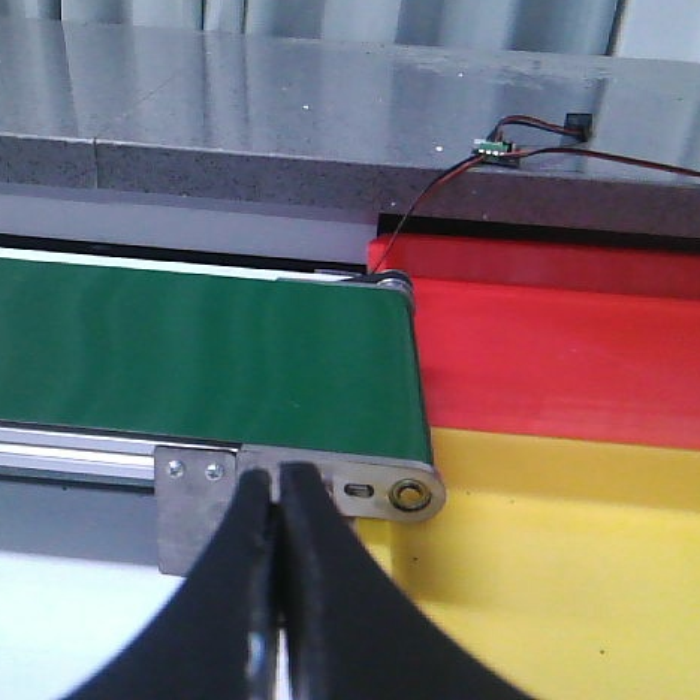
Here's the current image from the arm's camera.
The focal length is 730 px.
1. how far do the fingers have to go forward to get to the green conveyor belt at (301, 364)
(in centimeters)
Approximately 21.9 cm.
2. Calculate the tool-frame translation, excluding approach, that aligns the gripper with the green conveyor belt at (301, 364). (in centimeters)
Right by 0.9 cm and down by 6.8 cm.
